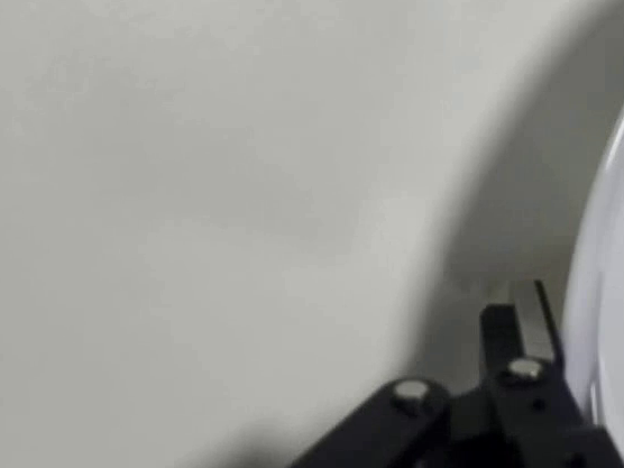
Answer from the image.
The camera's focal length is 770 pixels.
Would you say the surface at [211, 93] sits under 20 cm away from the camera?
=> yes
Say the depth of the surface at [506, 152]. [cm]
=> 17.0 cm
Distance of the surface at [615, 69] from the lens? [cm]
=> 18.6 cm
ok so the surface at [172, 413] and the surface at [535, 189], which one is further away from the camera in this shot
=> the surface at [535, 189]
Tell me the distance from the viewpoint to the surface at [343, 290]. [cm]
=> 15.2 cm
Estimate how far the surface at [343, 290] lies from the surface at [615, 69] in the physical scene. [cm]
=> 9.4 cm
